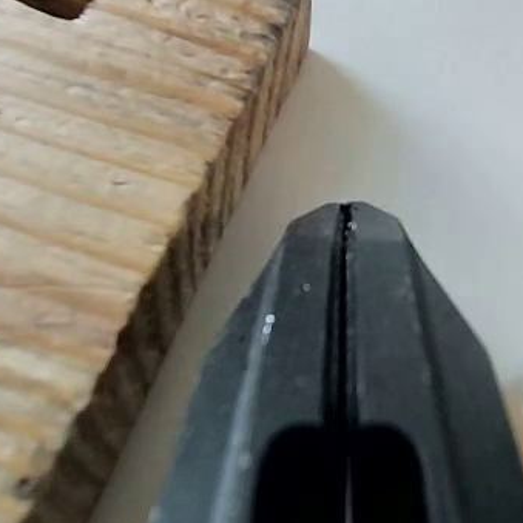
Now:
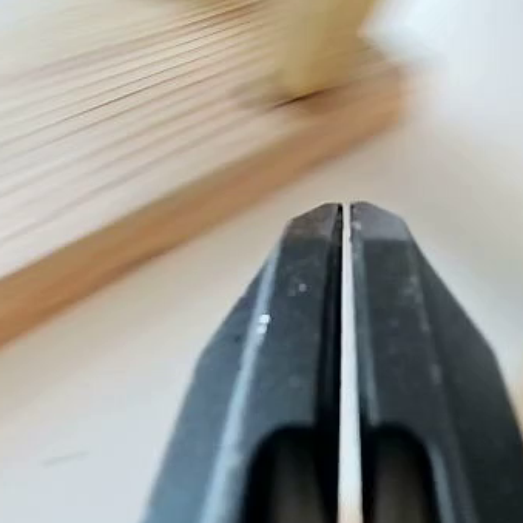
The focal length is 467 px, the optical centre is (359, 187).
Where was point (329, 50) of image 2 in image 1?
moved
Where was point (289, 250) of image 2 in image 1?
on the gripper
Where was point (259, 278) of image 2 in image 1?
on the gripper
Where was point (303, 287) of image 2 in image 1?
on the gripper
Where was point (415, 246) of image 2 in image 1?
on the gripper
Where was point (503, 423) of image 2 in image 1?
on the gripper
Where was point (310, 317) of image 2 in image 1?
on the gripper
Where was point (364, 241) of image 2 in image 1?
on the gripper
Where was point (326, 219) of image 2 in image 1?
on the gripper
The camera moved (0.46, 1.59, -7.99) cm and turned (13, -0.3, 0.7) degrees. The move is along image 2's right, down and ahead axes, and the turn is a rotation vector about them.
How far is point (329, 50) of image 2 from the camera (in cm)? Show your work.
Match in image 1: it moved, so can't triangulate
Depth ≈ 16.3 cm
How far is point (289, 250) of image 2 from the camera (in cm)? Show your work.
Match in image 1: it moves with the camera, so can't triangulate
Depth ≈ 7.5 cm
